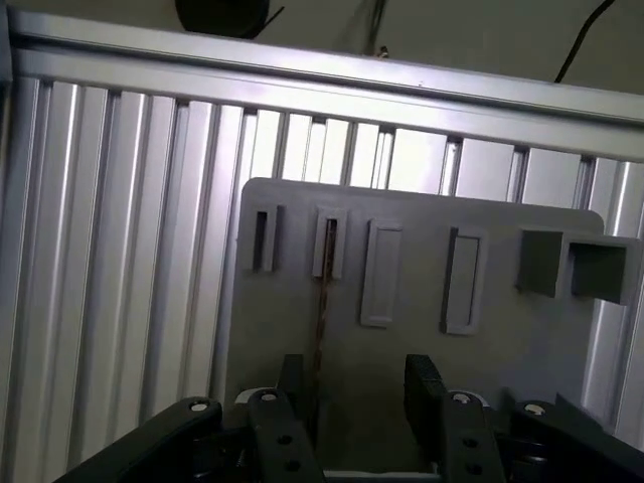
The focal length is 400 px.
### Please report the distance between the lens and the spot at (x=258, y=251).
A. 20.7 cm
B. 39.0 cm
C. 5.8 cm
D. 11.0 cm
A

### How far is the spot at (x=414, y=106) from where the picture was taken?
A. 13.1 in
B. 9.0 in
B

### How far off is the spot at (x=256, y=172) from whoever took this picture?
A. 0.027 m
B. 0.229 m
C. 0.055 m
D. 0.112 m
B

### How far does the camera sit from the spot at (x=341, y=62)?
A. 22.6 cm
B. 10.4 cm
A

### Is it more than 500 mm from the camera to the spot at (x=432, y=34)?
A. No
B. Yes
B

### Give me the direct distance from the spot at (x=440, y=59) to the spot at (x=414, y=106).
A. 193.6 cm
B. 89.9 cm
B

